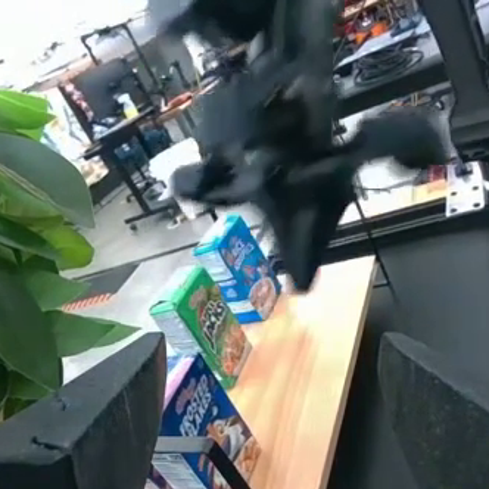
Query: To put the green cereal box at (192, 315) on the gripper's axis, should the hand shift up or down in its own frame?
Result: Down
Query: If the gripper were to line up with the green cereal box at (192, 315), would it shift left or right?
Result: Left
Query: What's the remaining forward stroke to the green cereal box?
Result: 35.4 centimetres
